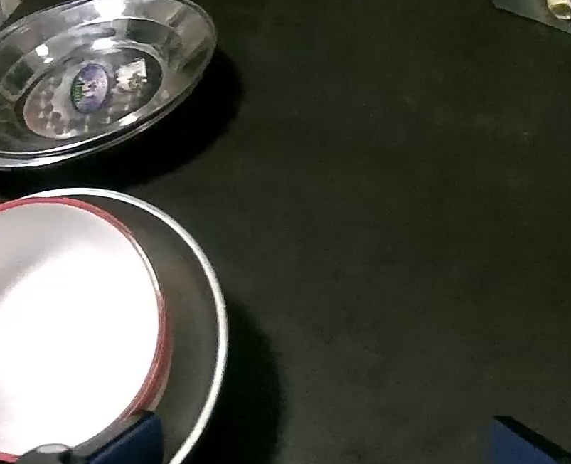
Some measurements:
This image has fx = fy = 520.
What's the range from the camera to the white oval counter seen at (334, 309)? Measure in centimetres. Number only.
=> not in the image
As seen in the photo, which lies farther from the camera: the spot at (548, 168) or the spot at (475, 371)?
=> spot at (548, 168)
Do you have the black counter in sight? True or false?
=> true
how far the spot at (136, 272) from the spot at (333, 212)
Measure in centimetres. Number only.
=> 13.1
